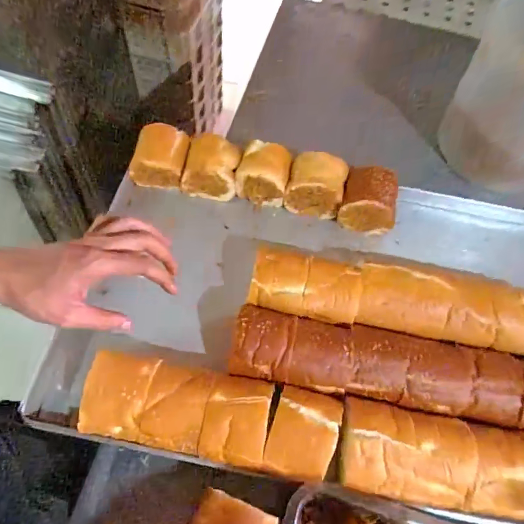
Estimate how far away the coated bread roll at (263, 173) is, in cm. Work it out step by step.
Opposite edges: (272, 142), (256, 205)
Physical size ≈ 9.9 cm
Size in pixels = √((272 − 256)² + (205 − 142)²) = 65 px
Focal length ≈ 410 px
Distance = focal length × physical size ÷ size in pixels = 410 × 9.9 ÷ 65 = 62.4 cm
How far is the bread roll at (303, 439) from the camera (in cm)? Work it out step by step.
Opposite edges: (315, 392), (291, 478)
Physical size ≈ 9.8 cm
Size in pixels = √((315 − 291)² + (478 − 392)²) = 89 px
Distance = focal length × physical size ÷ size in pixels = 410 × 9.8 ÷ 89 = 45.1 cm
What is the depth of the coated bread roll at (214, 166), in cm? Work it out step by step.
Opposite edges: (217, 134), (205, 198)
Physical size ≈ 10.0 cm
Size in pixels = √((217 − 205)² + (198 − 134)²) = 65 px
Distance = focal length × physical size ÷ size in pixels = 410 × 10.0 ÷ 65 = 63.1 cm
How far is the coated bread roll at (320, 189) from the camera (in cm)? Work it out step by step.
Opposite edges: (323, 152), (309, 215)
Physical size ≈ 10.1 cm
Size in pixels = √((323 − 309)² + (215 − 152)²) = 65 px
Distance = focal length × physical size ÷ size in pixels = 410 × 10.1 ÷ 65 = 63.7 cm
